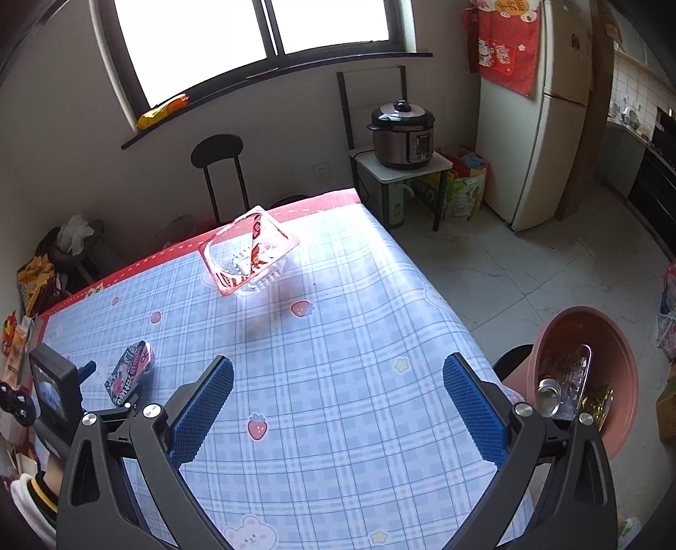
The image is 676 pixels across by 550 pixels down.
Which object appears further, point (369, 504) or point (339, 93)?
point (339, 93)

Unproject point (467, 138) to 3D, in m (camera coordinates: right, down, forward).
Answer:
(0.867, -0.943, 1.377)

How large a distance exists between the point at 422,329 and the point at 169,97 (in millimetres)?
1397

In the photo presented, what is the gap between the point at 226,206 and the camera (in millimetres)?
1248

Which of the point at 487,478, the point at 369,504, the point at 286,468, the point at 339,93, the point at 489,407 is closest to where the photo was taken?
the point at 489,407

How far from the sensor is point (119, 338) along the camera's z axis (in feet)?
1.173

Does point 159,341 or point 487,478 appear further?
point 159,341

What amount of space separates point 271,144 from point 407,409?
123.9 cm

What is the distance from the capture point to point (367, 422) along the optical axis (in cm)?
23.7

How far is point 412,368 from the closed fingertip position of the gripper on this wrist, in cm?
15.5

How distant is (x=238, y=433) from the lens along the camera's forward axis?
247 millimetres

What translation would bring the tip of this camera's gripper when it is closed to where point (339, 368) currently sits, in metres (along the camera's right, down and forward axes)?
(0.002, 0.060, 0.150)

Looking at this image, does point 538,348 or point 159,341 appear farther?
point 159,341

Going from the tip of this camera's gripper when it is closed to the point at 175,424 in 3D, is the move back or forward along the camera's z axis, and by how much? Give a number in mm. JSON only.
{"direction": "back", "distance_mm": 67}

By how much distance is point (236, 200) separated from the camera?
125.0cm

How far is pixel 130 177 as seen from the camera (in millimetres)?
888

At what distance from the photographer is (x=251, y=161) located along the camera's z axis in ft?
3.705

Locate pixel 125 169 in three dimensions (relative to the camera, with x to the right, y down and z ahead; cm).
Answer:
(-101.1, -53.6, 84.8)

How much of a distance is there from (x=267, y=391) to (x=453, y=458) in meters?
0.214

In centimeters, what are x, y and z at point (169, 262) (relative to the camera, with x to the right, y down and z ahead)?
(-34.5, -3.9, 45.5)

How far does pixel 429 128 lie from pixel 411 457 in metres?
1.092

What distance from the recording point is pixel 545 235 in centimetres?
124.1

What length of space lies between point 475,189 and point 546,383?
131.6 cm

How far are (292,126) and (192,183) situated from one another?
1.849 ft

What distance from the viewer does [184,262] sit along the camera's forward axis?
1.453 ft

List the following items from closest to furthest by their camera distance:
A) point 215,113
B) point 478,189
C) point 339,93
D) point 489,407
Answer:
point 489,407 → point 215,113 → point 339,93 → point 478,189

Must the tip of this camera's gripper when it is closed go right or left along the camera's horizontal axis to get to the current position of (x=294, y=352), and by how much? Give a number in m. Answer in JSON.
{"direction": "left", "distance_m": 0.052}
